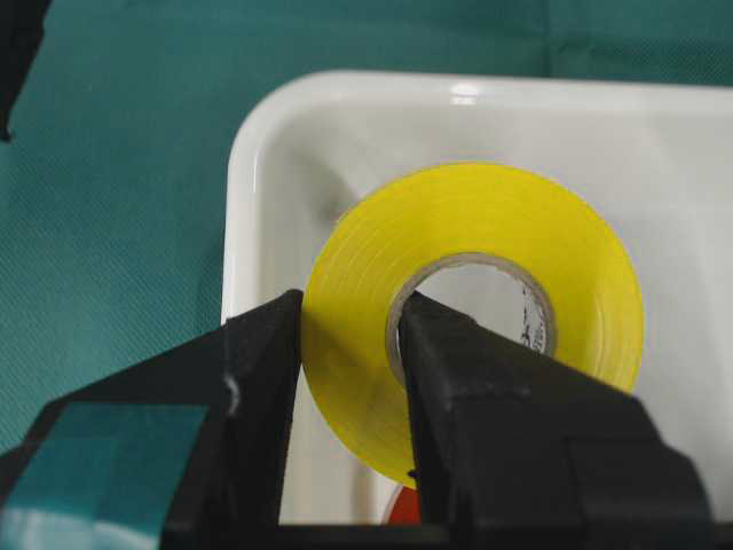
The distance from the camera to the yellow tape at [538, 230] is 13.1 cm.
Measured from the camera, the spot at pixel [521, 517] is 7.7 cm away.
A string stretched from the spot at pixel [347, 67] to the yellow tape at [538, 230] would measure 14.3 cm.
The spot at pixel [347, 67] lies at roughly 25.3 cm from the camera.
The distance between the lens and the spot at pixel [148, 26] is 25.2 cm.
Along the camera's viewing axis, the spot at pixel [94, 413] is 8.5 cm out.
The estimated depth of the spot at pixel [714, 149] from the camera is 21.9 cm.
